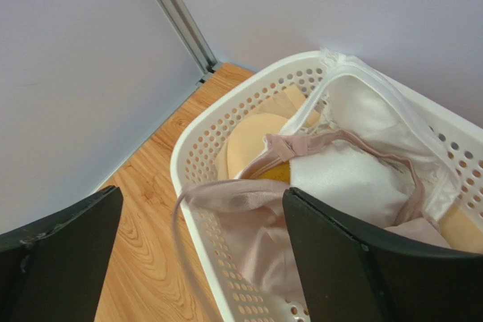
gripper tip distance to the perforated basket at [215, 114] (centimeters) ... 24.0
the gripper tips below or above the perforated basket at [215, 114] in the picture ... below
